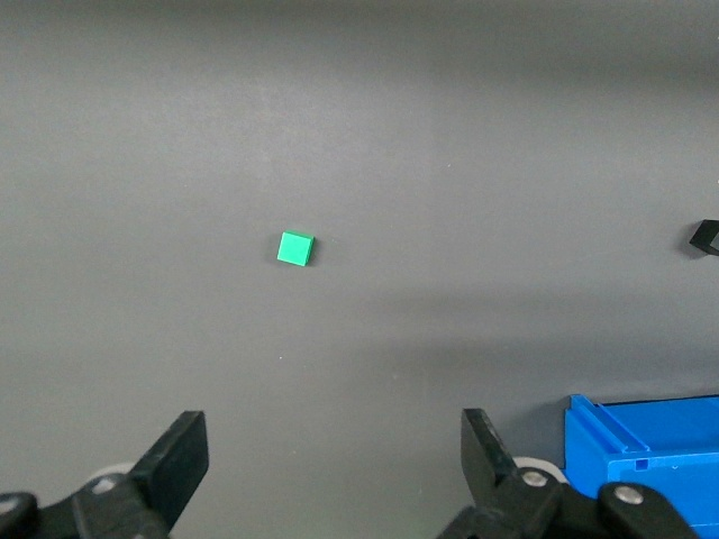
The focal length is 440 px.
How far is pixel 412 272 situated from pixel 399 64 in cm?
26.1

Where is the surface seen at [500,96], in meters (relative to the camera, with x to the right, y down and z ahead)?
(0.171, -0.223, 0.540)

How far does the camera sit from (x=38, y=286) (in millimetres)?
585

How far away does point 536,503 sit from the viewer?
9.6 centimetres

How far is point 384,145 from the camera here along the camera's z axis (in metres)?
0.55

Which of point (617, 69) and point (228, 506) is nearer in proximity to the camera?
point (617, 69)

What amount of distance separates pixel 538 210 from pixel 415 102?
211 mm

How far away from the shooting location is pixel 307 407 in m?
0.61

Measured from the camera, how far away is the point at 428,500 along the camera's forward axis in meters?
0.64

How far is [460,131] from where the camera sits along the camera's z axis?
548 mm

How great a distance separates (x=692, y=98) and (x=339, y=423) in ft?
2.05

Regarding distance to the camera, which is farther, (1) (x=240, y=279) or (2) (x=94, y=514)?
(1) (x=240, y=279)

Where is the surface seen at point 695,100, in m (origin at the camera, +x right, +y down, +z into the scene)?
(0.416, -0.217, 0.540)

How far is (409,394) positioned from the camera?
0.61 metres

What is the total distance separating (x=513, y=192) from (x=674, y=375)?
0.35 m

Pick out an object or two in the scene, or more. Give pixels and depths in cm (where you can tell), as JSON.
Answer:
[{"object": "green cube", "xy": [294, 248], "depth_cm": 56.4}, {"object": "black cube", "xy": [704, 236]}]

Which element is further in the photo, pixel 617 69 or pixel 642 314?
pixel 642 314

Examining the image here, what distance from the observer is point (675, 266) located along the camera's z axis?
1.894 ft
